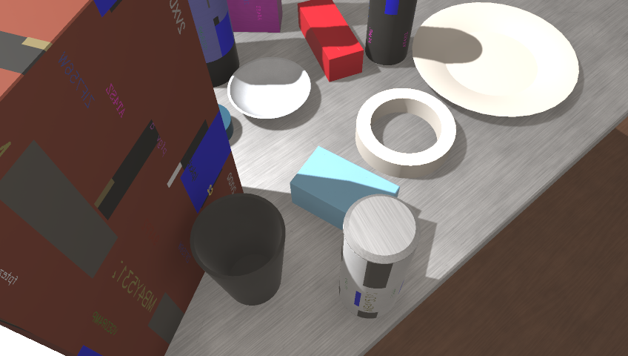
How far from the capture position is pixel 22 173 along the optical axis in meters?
0.204

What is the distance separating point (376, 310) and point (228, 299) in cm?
13.6

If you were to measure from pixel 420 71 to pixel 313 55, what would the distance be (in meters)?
0.137

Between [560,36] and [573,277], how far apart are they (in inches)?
29.90

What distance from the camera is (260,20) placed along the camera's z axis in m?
0.608

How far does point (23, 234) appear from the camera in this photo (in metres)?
0.214

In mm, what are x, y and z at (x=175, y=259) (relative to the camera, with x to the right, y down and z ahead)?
(-111, 65, 376)

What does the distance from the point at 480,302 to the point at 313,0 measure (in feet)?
2.706

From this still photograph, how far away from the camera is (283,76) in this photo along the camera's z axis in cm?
57.2

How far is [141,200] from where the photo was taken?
303 millimetres

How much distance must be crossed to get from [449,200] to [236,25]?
1.165 feet

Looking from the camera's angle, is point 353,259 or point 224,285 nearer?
point 353,259

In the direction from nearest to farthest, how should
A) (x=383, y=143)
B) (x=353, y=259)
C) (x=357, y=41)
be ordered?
(x=353, y=259) → (x=383, y=143) → (x=357, y=41)

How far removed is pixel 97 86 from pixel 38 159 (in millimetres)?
47

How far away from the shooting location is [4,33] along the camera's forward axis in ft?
0.672

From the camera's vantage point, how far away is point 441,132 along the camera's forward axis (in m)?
0.498

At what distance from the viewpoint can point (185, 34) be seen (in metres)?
0.301

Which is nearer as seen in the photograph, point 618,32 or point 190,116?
point 190,116

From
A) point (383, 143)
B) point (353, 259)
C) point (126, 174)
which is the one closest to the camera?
point (126, 174)

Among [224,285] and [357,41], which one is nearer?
[224,285]

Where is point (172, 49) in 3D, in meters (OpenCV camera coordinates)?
(-0.088, -0.080, 0.292)

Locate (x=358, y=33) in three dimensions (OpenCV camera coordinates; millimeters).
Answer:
(58, -191, 620)

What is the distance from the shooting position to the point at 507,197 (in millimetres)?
481
